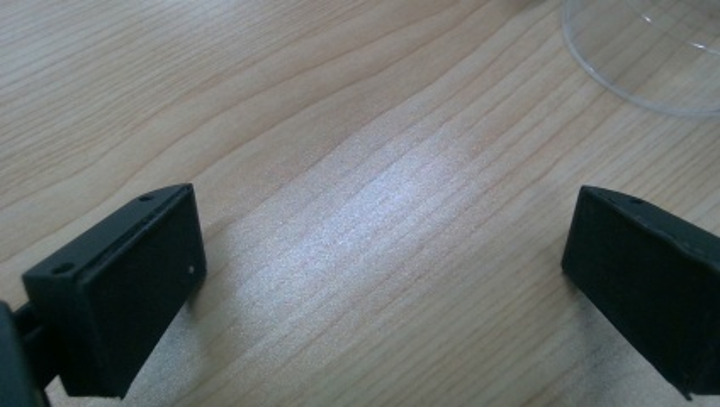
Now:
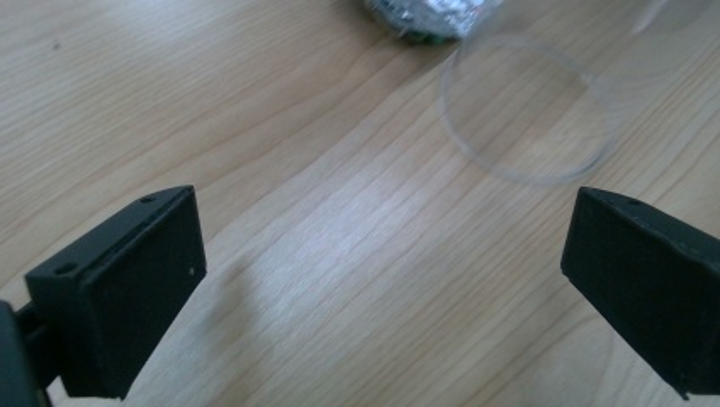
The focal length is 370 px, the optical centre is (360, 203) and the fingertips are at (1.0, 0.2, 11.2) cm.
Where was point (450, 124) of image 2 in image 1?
[579, 52]
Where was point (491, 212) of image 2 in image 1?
[631, 143]
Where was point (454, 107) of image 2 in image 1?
[581, 36]
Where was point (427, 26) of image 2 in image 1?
out of view
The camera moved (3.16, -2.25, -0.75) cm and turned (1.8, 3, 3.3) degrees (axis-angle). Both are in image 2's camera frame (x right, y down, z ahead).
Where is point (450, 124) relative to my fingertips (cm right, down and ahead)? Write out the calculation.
Match in image 1: (579, 52)
Lens distortion: small
With the camera's turn undone = (579, 52) rotated by (-1.8, -3, -3.3) degrees = (543, 58)
Shift in x = 543 - 450 = 93 px
Pixels from centre = 543 - 360 = 183 px
Depth = (focal length * move right - pixels from centre * move ahead) / shift = (370 * 3.16 - 183 * (-0.75)) / 93 = (1169.2 - (-137.25)) / 93 = 1306.45 / 93 = 14.0 cm
Right of the camera = (x - centre x) * depth / focal length = (450 - 360) * 14.0 / 370 = 3.4 cm
Down from the camera = (y - centre y) * depth / focal length = (124 - 203) * 14.0 / 370 = -3.0 cm
Offset = (right, down, depth) - fingertips = (3.4, -3.0, 14.0) - (1.0, 0.2, 11.2) = (2.4, -3.2, 2.8) cm
Between the fingers? no
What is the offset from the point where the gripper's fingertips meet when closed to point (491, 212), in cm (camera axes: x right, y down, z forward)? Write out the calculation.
Match in image 1: (631, 143)
Lens distortion: small
With the camera's turn undone = (631, 143) rotated by (-1.8, -3, -3.3) degrees = (598, 142)
Shift in x = 598 - 491 = 107 px
Pixels from centre = 598 - 360 = 238 px
Depth = (focal length * move right - pixels from centre * move ahead) / shift = (370 * 3.16 - 238 * (-0.75)) / 107 = (1169.2 - (-178.5)) / 107 = 1347.7 / 107 = 12.6 cm
Right of the camera = (x - centre x) * depth / focal length = (491 - 360) * 12.6 / 370 = 4.5 cm
Down from the camera = (y - centre y) * depth / focal length = (212 - 203) * 12.6 / 370 = 0.3 cm
Offset = (right, down, depth) - fingertips = (4.5, 0.3, 12.6) - (1.0, 0.2, 11.2) = (3.5, 0.1, 1.4) cm
Between the fingers? maybe
